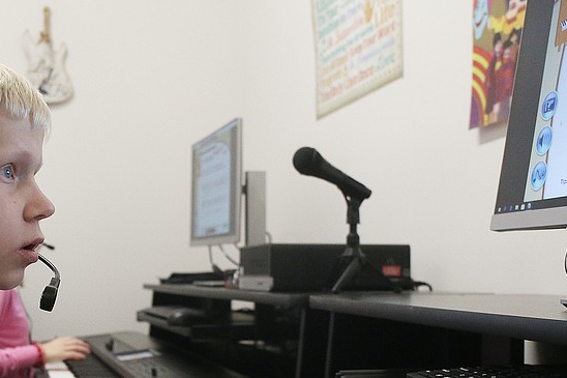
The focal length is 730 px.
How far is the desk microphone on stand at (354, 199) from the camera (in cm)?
137.5
